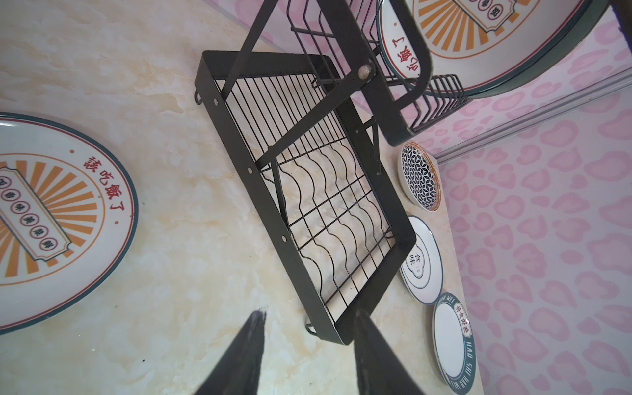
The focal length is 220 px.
In terms of depth, which comes first from the camera: the point at (394, 300) or the point at (272, 71)? Format: JSON
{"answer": "point at (272, 71)"}
In terms of depth, which comes first from the camera: the point at (221, 330) or the point at (226, 167)? Format: JSON
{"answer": "point at (221, 330)"}
In terms of depth, which comes first from the camera: the point at (467, 149) or the point at (213, 360)? Format: JSON
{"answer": "point at (213, 360)"}
